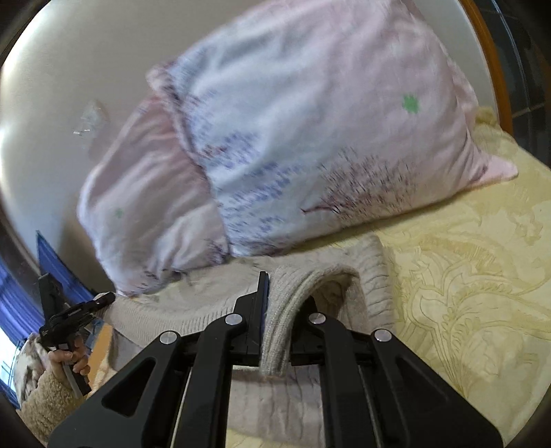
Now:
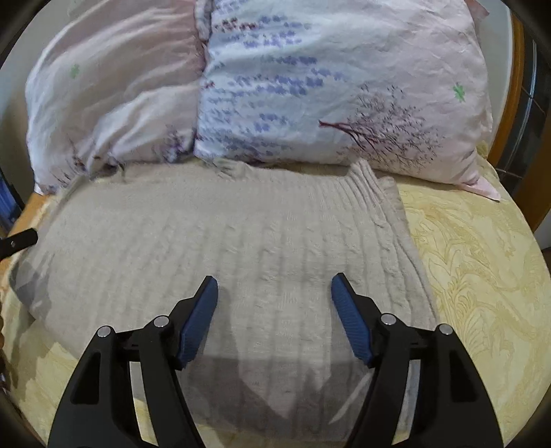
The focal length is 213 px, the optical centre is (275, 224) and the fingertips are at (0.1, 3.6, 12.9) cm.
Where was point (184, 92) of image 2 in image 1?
[207, 210]
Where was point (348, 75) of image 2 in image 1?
[303, 164]
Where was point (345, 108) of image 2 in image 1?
[315, 191]
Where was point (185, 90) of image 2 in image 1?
[207, 209]
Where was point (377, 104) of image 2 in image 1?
[338, 174]
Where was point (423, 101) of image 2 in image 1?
[376, 146]
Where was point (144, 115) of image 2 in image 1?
[185, 236]
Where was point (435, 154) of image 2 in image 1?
[416, 184]
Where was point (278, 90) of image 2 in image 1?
[262, 197]
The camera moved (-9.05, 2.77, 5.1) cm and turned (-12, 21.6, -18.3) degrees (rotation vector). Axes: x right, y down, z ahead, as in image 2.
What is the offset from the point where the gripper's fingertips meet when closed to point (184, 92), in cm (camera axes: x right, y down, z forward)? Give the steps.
Same point in image 1: (207, 210)
Lens distortion: too large to triangulate
Depth ≈ 21.7 cm
Right of the camera ≈ -11.7 cm
Down from the camera ≈ -16.9 cm
From the fingertips = (right, down, depth) − fingertips = (-11.7, -16.9, 21.7) − (0.1, 3.6, 12.9) = (-11.8, -20.5, 8.8) cm
Is that point where the fingertips would close? no
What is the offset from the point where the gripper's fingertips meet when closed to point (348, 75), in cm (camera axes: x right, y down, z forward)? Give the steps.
Same point in image 1: (303, 164)
Lens distortion: too large to triangulate
Depth ≈ 15.3 cm
Right of the camera ≈ 6.7 cm
Down from the camera ≈ -13.7 cm
From the fingertips = (right, down, depth) − fingertips = (6.7, -13.7, 15.3) − (0.1, 3.6, 12.9) = (6.6, -17.3, 2.4) cm
Is that point where the fingertips would close? no
